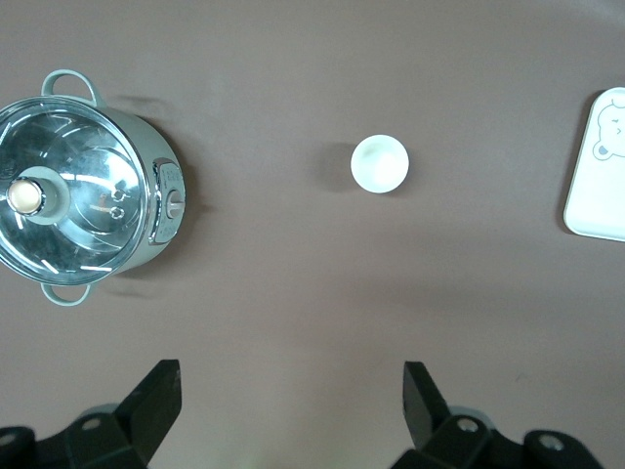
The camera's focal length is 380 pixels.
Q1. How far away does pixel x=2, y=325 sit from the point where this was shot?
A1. Approximately 66.2 cm.

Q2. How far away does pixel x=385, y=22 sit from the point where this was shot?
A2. Approximately 55.9 cm.

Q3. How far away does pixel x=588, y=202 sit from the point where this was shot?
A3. Approximately 57.9 cm.

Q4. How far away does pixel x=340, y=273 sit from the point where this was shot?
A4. Approximately 62.1 cm.

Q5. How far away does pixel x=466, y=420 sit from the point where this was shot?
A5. Approximately 11.1 cm.

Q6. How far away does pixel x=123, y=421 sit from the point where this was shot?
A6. Approximately 11.5 cm.

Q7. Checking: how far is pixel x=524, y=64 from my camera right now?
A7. Approximately 55.9 cm.

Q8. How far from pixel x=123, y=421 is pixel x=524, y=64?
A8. Approximately 65.9 cm.

